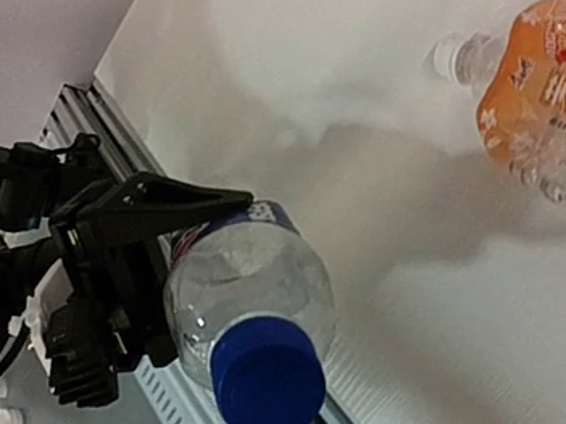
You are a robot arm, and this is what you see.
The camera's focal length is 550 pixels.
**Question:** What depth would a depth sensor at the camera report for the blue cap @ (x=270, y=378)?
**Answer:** Approx. 13.2 cm

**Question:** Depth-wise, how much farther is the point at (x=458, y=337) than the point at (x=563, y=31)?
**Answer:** Approx. 5.9 cm

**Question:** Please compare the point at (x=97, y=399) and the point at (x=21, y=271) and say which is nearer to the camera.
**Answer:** The point at (x=97, y=399)

